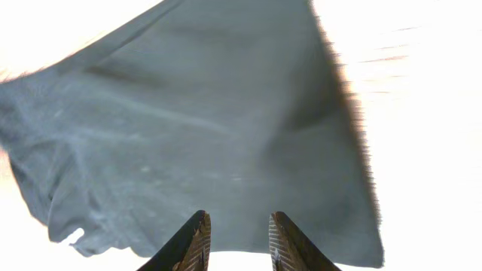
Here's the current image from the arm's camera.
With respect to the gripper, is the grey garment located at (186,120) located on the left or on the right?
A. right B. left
B
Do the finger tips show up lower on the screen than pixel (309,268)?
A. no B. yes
A
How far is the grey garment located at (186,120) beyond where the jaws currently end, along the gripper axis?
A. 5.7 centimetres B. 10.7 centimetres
B
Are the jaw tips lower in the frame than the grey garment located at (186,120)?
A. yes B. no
A
